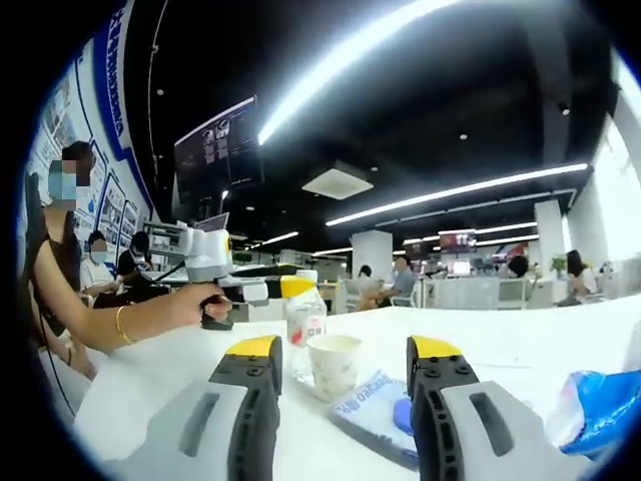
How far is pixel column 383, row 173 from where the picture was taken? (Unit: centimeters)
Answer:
357.7 cm.
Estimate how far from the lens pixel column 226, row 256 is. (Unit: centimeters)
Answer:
It's about 26.7 cm away.
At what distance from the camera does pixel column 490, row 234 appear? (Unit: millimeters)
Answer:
Estimated at 4664 mm.
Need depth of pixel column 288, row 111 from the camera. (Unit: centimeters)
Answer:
Roughly 191.7 cm.
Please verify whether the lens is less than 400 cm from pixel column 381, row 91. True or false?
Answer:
True.
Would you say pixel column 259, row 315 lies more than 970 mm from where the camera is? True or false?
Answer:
True.
